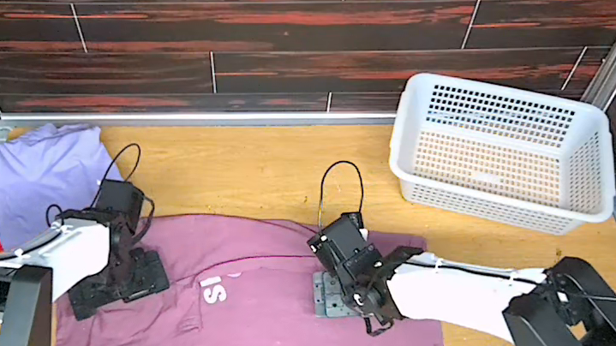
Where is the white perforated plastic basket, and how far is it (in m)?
(517, 158), 1.159 m
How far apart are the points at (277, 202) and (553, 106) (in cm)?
52.3
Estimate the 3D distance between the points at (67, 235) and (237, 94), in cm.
62.9
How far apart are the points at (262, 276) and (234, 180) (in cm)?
22.3
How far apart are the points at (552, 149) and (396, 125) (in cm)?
31.9
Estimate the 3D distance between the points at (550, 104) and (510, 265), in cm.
31.4
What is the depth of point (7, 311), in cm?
51.7
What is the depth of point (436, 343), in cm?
93.8
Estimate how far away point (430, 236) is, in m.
1.055
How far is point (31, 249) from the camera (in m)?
0.600
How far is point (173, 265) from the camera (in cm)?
102.3
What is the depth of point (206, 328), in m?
0.952
